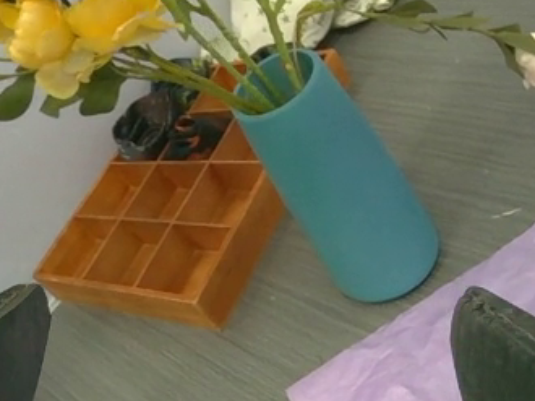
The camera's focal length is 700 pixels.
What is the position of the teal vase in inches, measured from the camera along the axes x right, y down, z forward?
(2.1, -1.3, 19.5)
